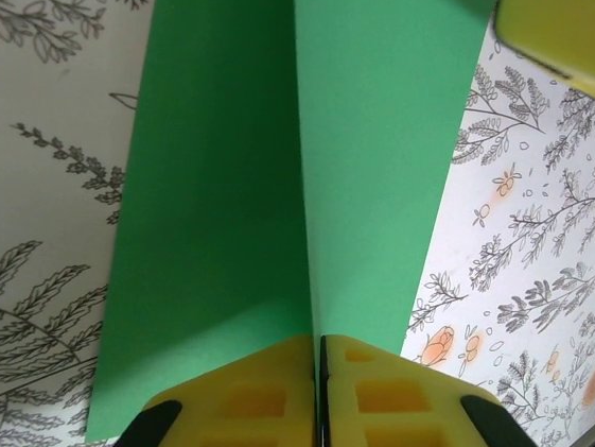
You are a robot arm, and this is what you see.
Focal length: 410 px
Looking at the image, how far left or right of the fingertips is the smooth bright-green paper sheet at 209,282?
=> left 2.6 cm
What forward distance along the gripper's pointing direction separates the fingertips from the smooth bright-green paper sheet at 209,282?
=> about 1.0 cm
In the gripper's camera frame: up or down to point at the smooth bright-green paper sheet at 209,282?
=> up
